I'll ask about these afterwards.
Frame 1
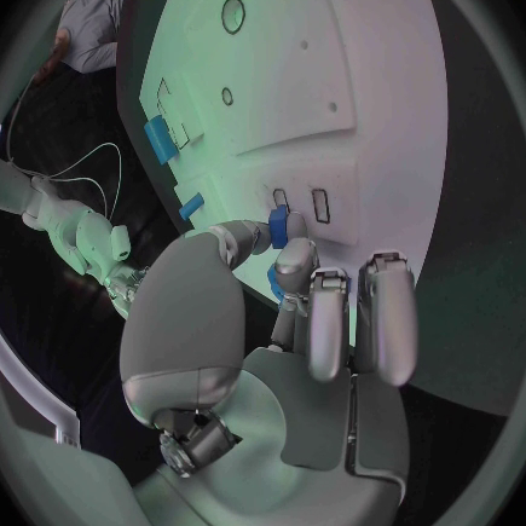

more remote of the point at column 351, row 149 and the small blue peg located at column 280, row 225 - the small blue peg located at column 280, row 225
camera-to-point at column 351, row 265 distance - 0.138 m
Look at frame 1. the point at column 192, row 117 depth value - 0.144 m
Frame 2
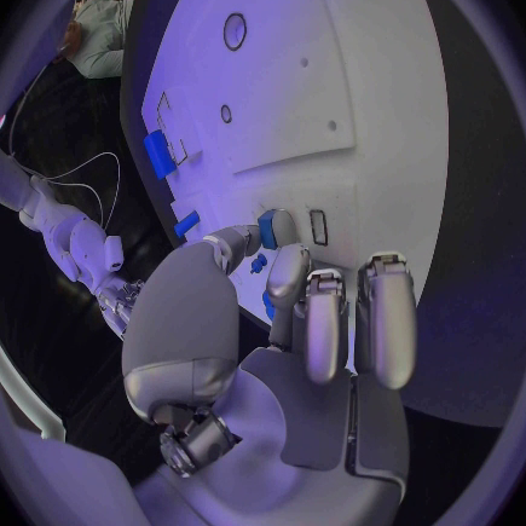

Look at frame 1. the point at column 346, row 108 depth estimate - 0.067 m
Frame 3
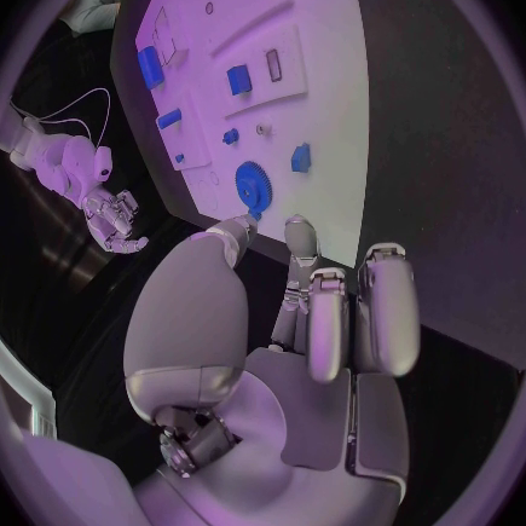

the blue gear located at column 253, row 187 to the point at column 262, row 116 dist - 0.072 m
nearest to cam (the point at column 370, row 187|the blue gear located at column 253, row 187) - the point at column 370, row 187
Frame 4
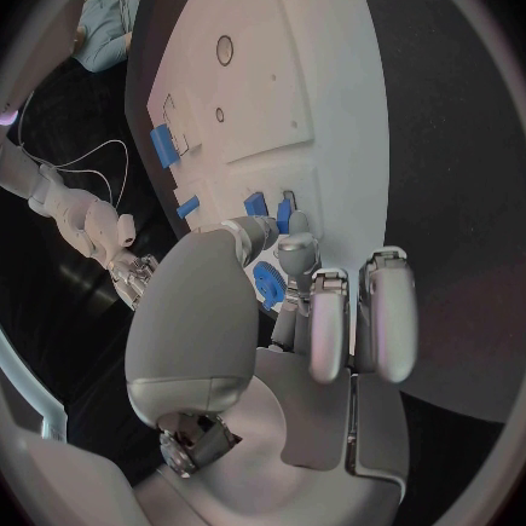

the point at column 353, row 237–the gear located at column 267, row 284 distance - 0.136 m
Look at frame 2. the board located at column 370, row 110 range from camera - 0.061 m
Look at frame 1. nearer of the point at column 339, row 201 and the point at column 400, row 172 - the point at column 400, row 172
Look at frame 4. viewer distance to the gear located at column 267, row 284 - 0.235 m
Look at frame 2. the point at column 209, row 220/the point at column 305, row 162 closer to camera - the point at column 305, row 162
